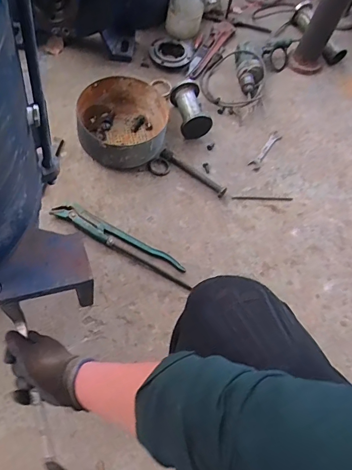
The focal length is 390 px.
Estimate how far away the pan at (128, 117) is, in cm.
112.7
